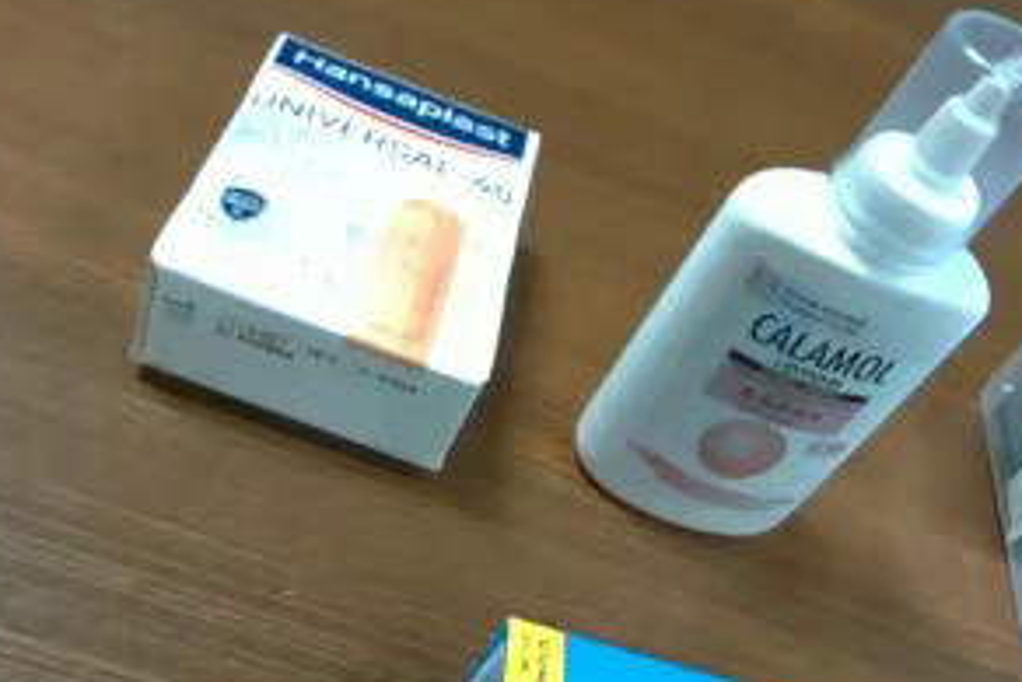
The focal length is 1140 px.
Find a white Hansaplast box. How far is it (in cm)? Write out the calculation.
Location: (323, 309)
Opposite edges: (191, 189), (501, 311)
Size in pixels = √((501 − 191)² + (311 − 189)²) = 333 px
Real size ≈ 7.8 cm
Depth = focal length × real size ÷ size in pixels = 1140 × 7.8 ÷ 333 = 26.7 cm
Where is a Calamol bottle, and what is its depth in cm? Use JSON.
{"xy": [820, 302], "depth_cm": 23.9}
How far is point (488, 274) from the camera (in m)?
0.278
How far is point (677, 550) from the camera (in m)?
0.298
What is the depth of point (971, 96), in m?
0.211
